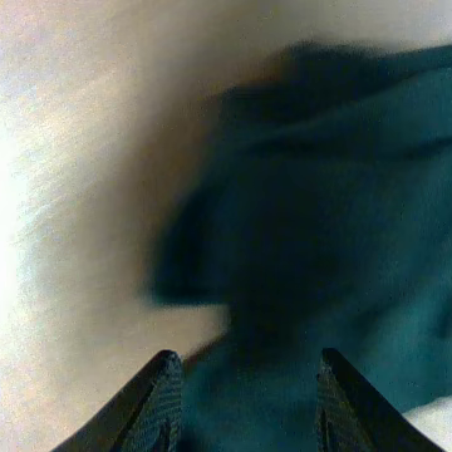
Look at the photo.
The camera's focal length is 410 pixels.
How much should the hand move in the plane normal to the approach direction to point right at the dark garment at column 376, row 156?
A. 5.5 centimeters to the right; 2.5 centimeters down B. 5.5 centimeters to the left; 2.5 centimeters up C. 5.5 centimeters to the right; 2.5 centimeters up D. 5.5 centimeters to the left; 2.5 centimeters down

C

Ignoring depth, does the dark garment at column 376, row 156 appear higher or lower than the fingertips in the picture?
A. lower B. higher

B

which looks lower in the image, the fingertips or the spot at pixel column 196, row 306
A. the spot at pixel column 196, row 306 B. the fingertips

B

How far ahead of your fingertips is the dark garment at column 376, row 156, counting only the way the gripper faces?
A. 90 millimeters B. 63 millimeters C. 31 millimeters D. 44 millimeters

A

